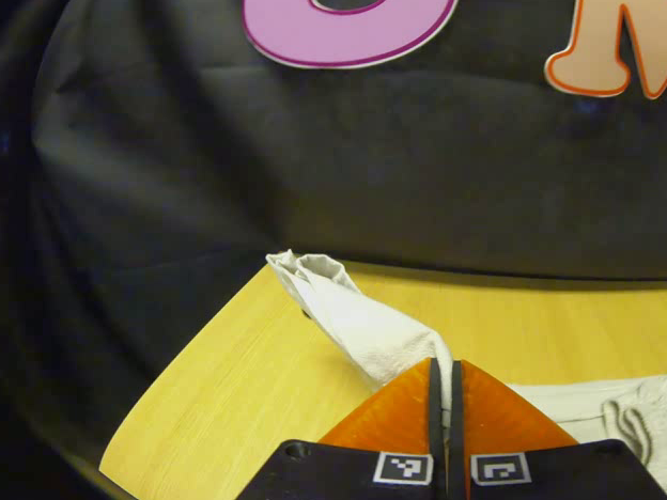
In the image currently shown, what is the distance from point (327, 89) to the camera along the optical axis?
1.187 ft

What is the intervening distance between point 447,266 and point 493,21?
397 mm

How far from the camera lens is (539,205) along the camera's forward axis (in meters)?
0.38

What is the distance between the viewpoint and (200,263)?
63.3cm

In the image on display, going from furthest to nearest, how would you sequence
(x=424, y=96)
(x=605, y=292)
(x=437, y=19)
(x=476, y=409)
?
(x=605, y=292) → (x=424, y=96) → (x=437, y=19) → (x=476, y=409)

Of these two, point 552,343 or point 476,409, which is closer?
point 476,409

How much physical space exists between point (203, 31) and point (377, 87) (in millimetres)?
267

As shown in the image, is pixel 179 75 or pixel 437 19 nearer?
pixel 437 19

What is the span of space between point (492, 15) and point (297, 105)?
25.5 centimetres

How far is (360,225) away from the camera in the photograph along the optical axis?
496mm

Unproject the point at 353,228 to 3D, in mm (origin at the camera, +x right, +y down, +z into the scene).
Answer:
(29, -36, 505)

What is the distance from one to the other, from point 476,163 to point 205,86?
1.268 ft

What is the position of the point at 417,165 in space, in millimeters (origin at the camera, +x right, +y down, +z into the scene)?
(99, -118, 395)

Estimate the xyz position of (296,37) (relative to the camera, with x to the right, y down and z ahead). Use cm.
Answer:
(-6.5, -26.7, 32.6)

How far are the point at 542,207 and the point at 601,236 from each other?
110 mm

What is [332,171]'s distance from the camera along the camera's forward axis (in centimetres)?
44.1

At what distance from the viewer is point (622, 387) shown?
0.25 metres

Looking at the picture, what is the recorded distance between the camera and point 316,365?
387 millimetres

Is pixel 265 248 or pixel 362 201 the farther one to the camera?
pixel 265 248

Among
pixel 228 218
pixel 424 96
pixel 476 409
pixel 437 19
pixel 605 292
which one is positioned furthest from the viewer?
pixel 228 218

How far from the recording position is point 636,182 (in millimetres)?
302

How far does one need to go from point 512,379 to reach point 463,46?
418 millimetres

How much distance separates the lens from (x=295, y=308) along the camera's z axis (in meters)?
0.50
